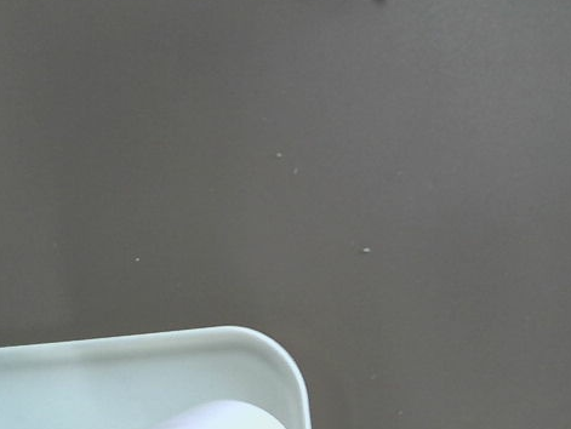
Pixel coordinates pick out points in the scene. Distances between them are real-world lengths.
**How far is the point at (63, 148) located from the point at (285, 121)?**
approx 116 millimeters

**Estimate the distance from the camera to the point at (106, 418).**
Approximately 258 millimeters.

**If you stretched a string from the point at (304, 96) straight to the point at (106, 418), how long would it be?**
My estimate is 181 millimeters.

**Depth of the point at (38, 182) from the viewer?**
Depth: 287 millimeters.

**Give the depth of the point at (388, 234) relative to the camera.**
The depth is 257 millimeters.

